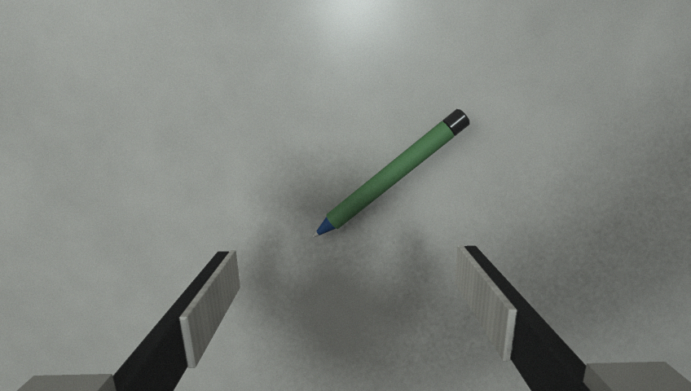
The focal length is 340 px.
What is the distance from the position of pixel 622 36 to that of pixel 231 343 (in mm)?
324

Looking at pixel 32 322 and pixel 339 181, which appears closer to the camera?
pixel 339 181

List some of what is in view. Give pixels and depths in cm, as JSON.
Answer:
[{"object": "marker", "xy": [394, 171], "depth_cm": 20.5}]

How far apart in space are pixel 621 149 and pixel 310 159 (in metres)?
0.197

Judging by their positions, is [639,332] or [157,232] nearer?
[157,232]

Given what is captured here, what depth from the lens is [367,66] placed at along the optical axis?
200 mm

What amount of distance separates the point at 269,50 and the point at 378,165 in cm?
9.4

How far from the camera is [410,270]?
237mm

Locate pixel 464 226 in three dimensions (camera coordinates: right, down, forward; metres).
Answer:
(0.080, 0.021, 0.228)

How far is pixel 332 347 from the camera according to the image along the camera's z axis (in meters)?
0.255

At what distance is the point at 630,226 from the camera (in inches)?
9.01

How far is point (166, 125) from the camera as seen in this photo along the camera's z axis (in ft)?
0.685

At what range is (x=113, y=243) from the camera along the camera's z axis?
0.231 metres

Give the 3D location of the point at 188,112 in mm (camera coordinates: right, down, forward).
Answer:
(-96, -50, 207)

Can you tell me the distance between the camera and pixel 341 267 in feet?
0.776

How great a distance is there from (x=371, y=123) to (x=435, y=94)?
0.042 m

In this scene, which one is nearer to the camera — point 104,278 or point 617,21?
point 617,21

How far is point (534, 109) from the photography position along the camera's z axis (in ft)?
0.679
